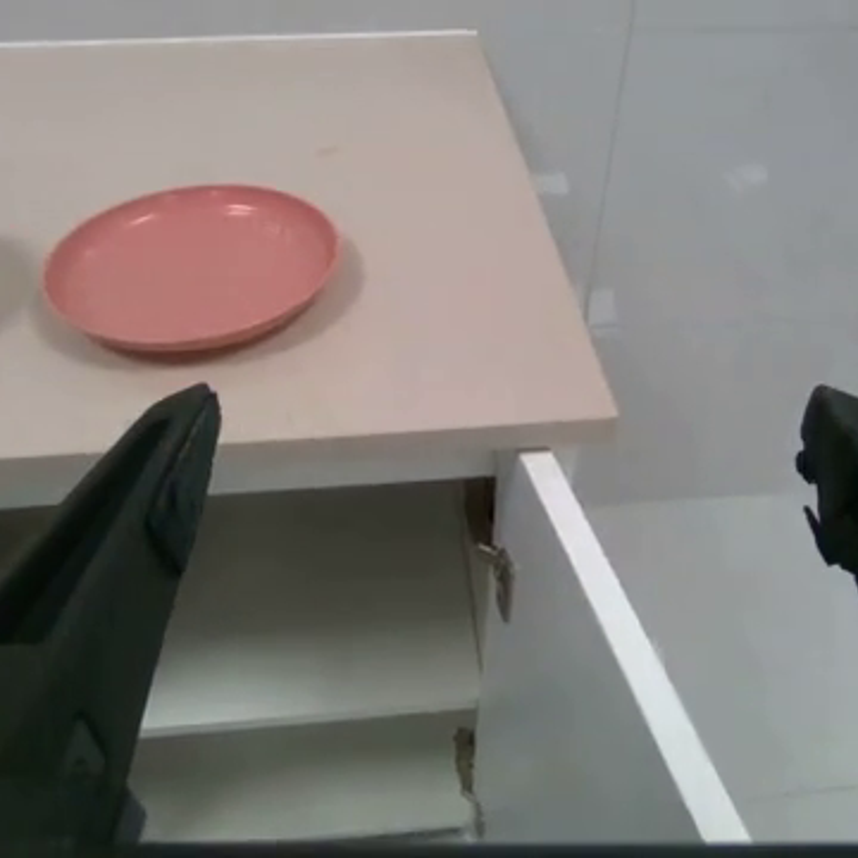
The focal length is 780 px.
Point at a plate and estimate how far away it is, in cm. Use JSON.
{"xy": [189, 263], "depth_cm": 47.6}
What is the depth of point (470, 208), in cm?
52.7
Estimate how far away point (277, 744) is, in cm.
88.5
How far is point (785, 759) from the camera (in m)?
1.007
